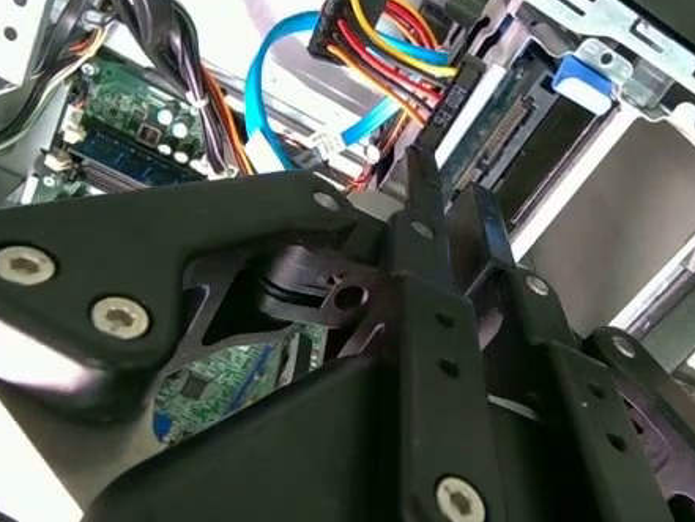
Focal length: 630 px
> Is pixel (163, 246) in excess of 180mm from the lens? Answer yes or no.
no
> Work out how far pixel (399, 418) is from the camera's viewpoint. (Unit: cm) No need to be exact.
7cm
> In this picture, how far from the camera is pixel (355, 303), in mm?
118mm
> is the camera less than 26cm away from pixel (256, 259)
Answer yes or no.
yes
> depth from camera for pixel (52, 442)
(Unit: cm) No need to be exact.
7cm
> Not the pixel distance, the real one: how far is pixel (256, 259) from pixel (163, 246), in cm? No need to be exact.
2cm
